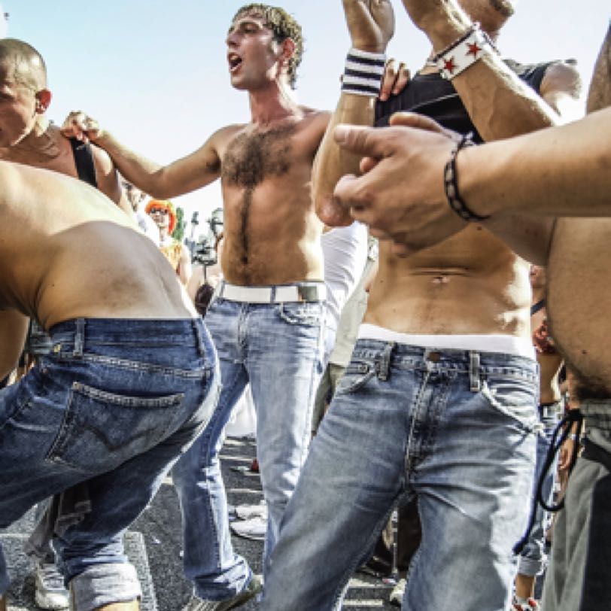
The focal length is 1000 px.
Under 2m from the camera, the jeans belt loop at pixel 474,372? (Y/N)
Y
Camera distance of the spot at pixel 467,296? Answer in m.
1.30
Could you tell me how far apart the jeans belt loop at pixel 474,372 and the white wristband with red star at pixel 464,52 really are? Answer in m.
0.39
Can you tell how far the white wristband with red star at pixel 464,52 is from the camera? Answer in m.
1.14
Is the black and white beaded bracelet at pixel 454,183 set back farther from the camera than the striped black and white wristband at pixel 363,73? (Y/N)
N
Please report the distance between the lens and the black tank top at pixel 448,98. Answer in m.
1.37
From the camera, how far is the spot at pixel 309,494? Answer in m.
1.29
